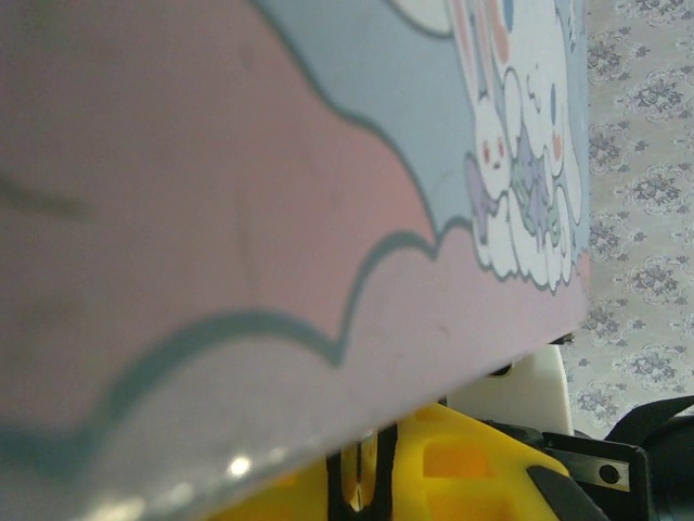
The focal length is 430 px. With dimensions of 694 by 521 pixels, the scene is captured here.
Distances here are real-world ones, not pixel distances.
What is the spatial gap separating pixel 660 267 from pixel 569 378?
7.43 inches

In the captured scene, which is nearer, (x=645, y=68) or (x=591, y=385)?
(x=645, y=68)

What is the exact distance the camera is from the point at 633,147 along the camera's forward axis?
54.1 cm

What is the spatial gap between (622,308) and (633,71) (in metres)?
0.305

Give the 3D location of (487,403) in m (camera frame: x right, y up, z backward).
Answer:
(0.057, -0.060, -0.180)

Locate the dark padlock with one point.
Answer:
[349,486]

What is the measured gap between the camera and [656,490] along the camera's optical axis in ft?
0.593

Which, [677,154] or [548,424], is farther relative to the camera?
[677,154]

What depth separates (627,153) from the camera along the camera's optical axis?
544 millimetres

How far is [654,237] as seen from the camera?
1.775 ft

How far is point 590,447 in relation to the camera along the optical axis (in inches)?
6.00

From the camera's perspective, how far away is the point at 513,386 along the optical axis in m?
0.174

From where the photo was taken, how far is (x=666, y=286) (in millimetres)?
541

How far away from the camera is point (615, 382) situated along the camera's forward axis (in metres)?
0.573

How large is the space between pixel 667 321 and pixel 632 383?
94 mm

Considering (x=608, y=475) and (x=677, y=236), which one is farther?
(x=677, y=236)

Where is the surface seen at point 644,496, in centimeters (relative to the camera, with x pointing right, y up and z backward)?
(9.7, -7.8, -14.0)

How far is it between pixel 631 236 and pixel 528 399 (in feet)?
1.599
